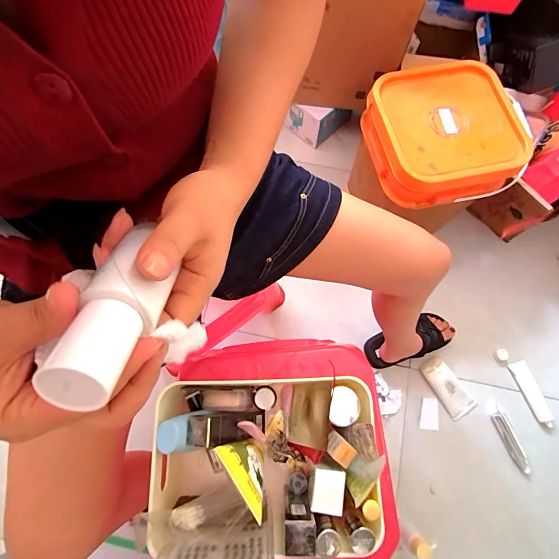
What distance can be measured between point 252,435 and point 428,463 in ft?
2.303

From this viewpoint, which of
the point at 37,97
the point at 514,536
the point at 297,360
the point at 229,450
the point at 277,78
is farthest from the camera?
the point at 514,536

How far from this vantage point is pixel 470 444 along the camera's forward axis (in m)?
0.878

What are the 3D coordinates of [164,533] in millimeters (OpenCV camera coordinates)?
(-120, 265, 347)

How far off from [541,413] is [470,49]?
99.1 cm

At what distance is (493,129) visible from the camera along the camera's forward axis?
0.735 meters

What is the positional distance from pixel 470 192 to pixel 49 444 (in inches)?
34.79

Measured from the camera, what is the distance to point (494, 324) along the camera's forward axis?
3.232 ft

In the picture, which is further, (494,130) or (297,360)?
(494,130)

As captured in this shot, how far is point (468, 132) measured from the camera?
735 mm

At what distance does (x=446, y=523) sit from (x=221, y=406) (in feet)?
2.573

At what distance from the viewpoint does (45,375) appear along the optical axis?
125 millimetres

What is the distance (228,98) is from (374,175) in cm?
63.2

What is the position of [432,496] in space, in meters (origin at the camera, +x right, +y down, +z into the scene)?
(0.389, 0.551, 0.843)

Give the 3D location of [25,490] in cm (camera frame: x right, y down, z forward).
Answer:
(-28.5, 23.7, 37.3)

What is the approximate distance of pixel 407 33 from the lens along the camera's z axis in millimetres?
797

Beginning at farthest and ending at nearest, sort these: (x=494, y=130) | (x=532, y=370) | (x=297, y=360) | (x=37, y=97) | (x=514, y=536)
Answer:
1. (x=532, y=370)
2. (x=514, y=536)
3. (x=494, y=130)
4. (x=297, y=360)
5. (x=37, y=97)

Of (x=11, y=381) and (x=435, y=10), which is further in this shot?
(x=435, y=10)

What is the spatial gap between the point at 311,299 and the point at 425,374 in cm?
37.4

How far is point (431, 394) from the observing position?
901 millimetres

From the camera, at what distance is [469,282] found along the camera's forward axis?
1031mm

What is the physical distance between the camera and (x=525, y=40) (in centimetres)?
76.7

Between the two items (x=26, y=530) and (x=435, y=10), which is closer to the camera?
(x=26, y=530)
